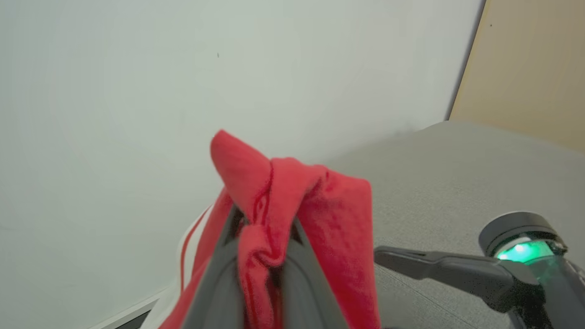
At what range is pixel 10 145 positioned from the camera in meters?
0.379

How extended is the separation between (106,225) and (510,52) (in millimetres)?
1377

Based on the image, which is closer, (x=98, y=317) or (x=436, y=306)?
(x=436, y=306)

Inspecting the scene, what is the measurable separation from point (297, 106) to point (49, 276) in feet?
2.114

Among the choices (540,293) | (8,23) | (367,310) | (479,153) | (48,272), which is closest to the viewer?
(367,310)

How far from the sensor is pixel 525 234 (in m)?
0.205

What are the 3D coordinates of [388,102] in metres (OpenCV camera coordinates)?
(0.335, -0.217, 1.118)

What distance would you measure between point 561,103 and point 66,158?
1404 mm

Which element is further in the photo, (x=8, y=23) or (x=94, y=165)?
(x=94, y=165)

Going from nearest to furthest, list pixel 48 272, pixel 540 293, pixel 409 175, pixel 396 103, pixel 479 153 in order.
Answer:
pixel 540 293 < pixel 48 272 < pixel 409 175 < pixel 479 153 < pixel 396 103

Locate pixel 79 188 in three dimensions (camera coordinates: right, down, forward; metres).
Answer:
(-0.358, 0.039, 0.464)

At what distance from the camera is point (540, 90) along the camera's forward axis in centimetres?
110.8

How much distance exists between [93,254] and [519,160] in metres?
1.018

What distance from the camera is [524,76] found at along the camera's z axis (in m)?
1.135

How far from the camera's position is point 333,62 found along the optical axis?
0.826 meters

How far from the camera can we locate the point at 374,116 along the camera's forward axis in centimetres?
107.9

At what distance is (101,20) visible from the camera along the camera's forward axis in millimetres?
421

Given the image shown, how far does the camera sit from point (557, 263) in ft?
0.565

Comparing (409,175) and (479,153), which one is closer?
(409,175)

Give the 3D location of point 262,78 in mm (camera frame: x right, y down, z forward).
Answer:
(-68, -191, 677)

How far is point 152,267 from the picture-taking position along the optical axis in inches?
24.50

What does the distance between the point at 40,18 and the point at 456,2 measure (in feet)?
4.396

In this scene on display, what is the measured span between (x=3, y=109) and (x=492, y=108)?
57.27 inches
